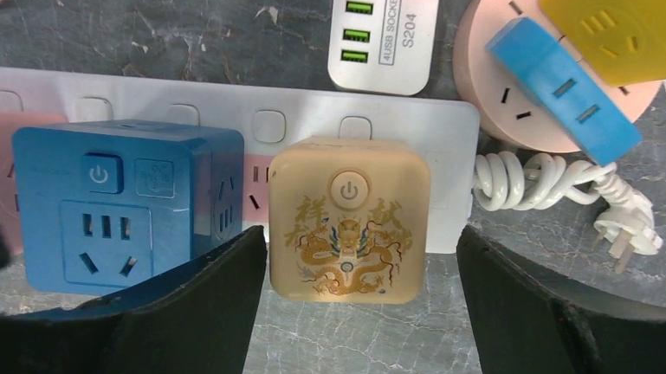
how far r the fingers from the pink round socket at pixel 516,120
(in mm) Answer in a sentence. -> Measured from the fingertips, the pink round socket at pixel 516,120 is 99mm away.
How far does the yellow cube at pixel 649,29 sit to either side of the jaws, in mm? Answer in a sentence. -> The lateral offset of the yellow cube at pixel 649,29 from the gripper fingertips is 106mm to the right.
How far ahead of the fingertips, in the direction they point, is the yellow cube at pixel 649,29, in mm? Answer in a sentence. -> Measured along the approach axis, the fingertips are short of the yellow cube at pixel 649,29 by 51mm.
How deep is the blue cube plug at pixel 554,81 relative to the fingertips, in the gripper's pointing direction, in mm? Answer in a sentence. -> The forward offset of the blue cube plug at pixel 554,81 from the gripper's fingertips along the gripper's pointing direction is 29mm.
